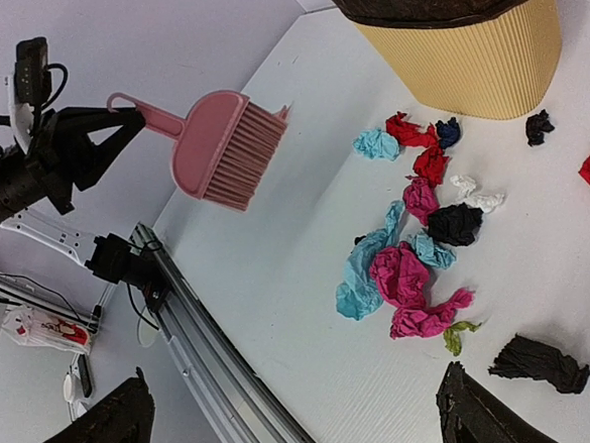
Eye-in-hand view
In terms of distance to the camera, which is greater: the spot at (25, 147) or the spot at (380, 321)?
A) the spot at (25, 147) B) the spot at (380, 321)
B
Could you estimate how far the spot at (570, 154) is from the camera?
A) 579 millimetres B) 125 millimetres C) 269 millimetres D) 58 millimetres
C
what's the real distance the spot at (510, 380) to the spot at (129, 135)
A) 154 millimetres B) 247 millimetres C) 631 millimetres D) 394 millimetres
D
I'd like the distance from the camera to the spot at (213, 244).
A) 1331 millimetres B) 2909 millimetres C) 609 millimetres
C
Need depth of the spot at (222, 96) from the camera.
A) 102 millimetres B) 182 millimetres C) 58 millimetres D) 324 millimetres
D
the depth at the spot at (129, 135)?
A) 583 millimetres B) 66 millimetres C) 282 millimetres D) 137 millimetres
C
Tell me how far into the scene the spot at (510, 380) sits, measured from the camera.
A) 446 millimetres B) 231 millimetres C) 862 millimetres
B
